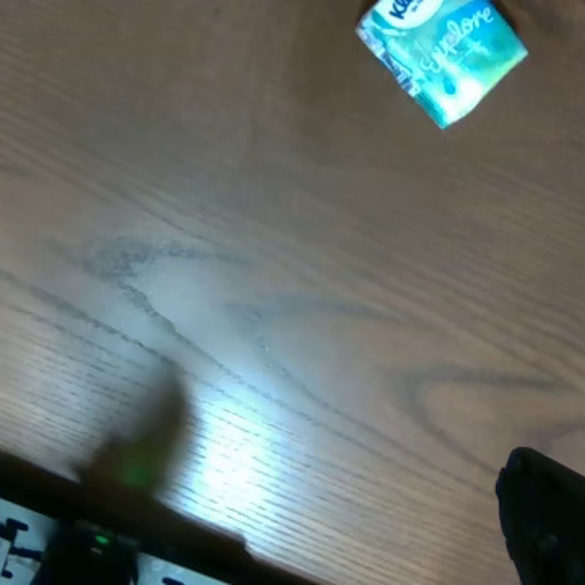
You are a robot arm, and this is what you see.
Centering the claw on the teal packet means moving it 10.7 cm right and 6.8 cm up.
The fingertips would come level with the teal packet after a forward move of 22.6 cm.
